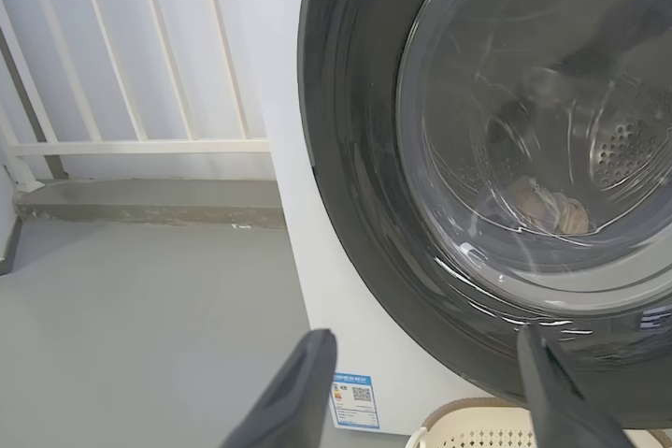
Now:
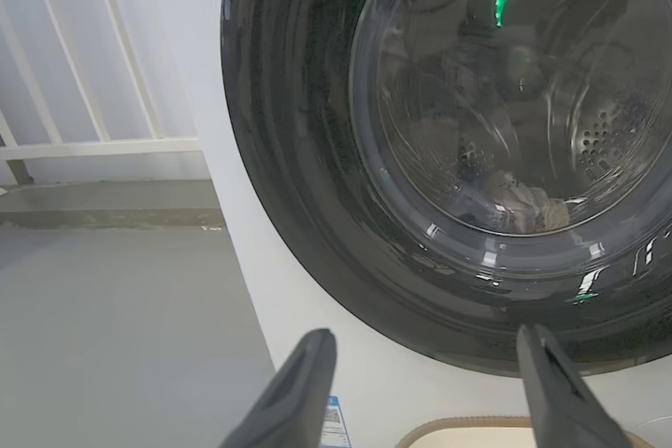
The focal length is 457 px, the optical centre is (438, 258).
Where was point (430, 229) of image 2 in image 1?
[460, 230]
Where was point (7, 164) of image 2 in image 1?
[45, 159]
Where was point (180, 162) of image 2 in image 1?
[211, 162]
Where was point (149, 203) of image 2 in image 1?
[181, 200]
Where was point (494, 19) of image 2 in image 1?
[526, 41]
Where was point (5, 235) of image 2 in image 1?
[42, 226]
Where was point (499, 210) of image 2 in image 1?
[523, 212]
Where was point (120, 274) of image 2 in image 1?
[154, 266]
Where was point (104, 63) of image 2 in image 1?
[146, 66]
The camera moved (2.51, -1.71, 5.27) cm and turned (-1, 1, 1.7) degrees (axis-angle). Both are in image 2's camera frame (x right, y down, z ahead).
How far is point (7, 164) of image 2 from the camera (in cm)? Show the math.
In image 1: (45, 159)
Lens distortion: too large to triangulate
Estimated depth: about 128.6 cm
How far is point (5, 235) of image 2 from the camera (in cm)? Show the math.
In image 1: (42, 226)
Lens distortion: too large to triangulate
Estimated depth: about 132.5 cm
